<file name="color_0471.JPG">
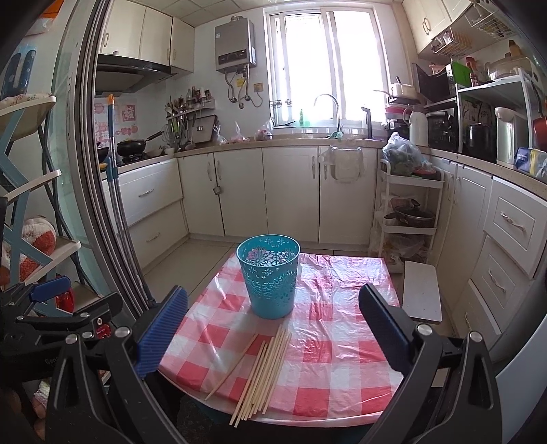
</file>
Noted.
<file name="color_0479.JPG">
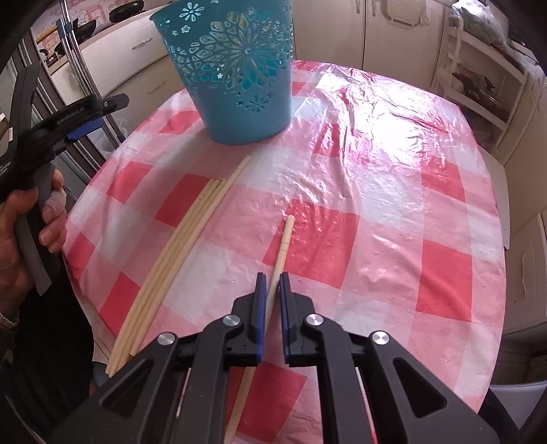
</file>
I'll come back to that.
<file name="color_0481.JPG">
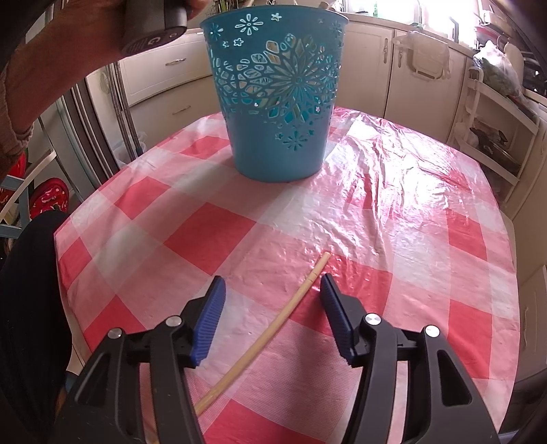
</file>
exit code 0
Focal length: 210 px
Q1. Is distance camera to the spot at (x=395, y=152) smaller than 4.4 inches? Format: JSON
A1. {"value": false}

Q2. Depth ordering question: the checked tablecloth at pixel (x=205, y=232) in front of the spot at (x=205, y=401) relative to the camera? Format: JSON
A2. {"value": false}

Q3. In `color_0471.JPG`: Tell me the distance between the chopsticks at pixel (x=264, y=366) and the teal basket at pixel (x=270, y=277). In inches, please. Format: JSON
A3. {"value_in": 6.9}

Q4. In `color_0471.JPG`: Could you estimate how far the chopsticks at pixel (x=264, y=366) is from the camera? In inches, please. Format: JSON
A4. {"value_in": 13.1}

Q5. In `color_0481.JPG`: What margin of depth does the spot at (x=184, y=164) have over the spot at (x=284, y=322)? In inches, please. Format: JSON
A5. {"value_in": 4.8}

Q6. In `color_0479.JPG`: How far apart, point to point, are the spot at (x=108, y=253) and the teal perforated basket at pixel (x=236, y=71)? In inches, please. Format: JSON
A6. {"value_in": 7.7}

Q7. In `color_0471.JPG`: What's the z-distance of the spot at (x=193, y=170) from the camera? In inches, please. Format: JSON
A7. {"value_in": 58.9}

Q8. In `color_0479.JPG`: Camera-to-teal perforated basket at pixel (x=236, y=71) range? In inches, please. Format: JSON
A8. {"value_in": 5.1}

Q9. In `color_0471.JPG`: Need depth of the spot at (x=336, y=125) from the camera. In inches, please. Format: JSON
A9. {"value_in": 63.4}

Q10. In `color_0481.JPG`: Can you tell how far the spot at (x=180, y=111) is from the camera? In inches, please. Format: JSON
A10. {"value_in": 42.9}

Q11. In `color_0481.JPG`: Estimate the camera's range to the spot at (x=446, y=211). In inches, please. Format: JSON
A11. {"value_in": 6.5}

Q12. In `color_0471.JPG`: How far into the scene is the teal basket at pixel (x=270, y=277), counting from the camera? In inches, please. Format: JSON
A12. {"value_in": 15.1}

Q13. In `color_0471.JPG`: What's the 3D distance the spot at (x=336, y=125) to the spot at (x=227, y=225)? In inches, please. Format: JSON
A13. {"value_in": 49.1}

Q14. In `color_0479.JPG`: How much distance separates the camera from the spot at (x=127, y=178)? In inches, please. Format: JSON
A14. {"value_in": 8.1}

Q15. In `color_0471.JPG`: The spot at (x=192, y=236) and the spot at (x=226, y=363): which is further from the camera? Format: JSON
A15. {"value": "spot at (x=192, y=236)"}

